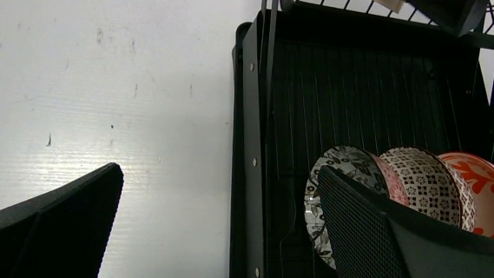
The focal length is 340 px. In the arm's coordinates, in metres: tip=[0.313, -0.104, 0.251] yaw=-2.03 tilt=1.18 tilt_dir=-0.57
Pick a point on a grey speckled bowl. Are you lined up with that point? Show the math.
Grey speckled bowl: pixel (355, 162)
Spot straight below the gripper: (170, 205)
Error right in the picture ≈ 0.172 m
Error up in the picture ≈ 0.043 m
Picture right, in the arm's axes = (cos(yaw), sin(yaw)) = (cos(-2.03), sin(-2.03)) = (-0.443, -0.896)
Picture up, in the arm's axes = (-sin(yaw), cos(yaw)) = (0.896, -0.443)
Move = error right * picture right + error up * picture up = 0.172 * (-0.443, -0.896) + 0.043 * (0.896, -0.443) = (-0.038, -0.173) m
New position = tip + move = (0.313, -0.104) + (-0.038, -0.173) = (0.275, -0.277) m
Length of the move = sqrt((-0.038)^2 + (-0.173)^2) = 0.177 m
Lined up (within 0.02 m)? 0.177 >= 0.02, so no
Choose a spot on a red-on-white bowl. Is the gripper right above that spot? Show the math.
Red-on-white bowl: pixel (481, 189)
Spot straight below the gripper: (170, 205)
Error right in the picture ≈ 0.325 m
Error up in the picture ≈ 0.021 m
Picture right, in the arm's axes = (cos(yaw), sin(yaw)) = (cos(-2.03), sin(-2.03)) = (-0.443, -0.896)
Picture up, in the arm's axes = (-sin(yaw), cos(yaw)) = (0.896, -0.443)
Move = error right * picture right + error up * picture up = 0.325 * (-0.443, -0.896) + 0.021 * (0.896, -0.443) = (-0.125, -0.301) m
New position = tip + move = (0.313, -0.104) + (-0.125, -0.301) = (0.188, -0.405) m
Length of the move = sqrt((-0.125)^2 + (-0.301)^2) = 0.326 m
Lined up (within 0.02 m)? 0.326 >= 0.02, so no
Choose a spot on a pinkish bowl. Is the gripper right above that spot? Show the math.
Pinkish bowl: pixel (393, 181)
Spot straight below the gripper: (170, 205)
Error right in the picture ≈ 0.165 m
Error up in the picture ≈ 0.016 m
Picture right, in the arm's axes = (cos(yaw), sin(yaw)) = (cos(-2.03), sin(-2.03)) = (-0.443, -0.896)
Picture up, in the arm's axes = (-sin(yaw), cos(yaw)) = (0.896, -0.443)
Move = error right * picture right + error up * picture up = 0.165 * (-0.443, -0.896) + 0.016 * (0.896, -0.443) = (-0.059, -0.155) m
New position = tip + move = (0.313, -0.104) + (-0.059, -0.155) = (0.254, -0.259) m
Length of the move = sqrt((-0.059)^2 + (-0.155)^2) = 0.166 m
Lined up (within 0.02 m)? 0.166 >= 0.02, so no
